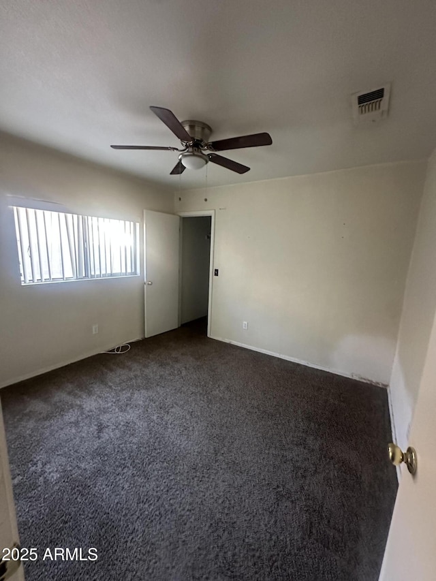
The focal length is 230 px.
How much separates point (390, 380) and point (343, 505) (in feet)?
5.67

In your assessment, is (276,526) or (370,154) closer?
(276,526)

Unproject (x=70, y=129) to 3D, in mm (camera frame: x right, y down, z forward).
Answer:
(-1287, -1409, 2045)

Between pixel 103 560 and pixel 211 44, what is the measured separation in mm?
2570

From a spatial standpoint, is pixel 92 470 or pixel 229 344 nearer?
pixel 92 470

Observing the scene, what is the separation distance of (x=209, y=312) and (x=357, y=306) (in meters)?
2.18

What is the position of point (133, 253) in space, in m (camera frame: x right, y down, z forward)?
(-1.31, -0.58, 3.62)

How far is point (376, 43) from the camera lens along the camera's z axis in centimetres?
111

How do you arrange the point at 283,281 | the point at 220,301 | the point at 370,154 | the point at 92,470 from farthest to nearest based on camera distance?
the point at 220,301, the point at 283,281, the point at 370,154, the point at 92,470

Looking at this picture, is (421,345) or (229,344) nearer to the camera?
(421,345)

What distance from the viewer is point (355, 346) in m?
2.83

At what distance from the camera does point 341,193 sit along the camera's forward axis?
108 inches

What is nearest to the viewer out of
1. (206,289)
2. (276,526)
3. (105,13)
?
(105,13)

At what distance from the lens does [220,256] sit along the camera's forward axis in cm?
373

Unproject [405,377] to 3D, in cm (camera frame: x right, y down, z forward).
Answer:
(161, 75, 201)

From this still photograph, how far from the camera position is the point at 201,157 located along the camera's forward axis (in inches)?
73.4

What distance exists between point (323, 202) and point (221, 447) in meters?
2.81

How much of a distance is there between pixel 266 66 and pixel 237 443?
249 centimetres

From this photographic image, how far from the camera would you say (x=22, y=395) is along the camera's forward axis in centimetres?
229

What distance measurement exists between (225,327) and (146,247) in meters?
1.78

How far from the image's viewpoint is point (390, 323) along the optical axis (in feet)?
8.61

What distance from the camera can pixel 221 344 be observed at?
377 centimetres

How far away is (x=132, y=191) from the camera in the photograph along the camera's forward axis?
341 cm
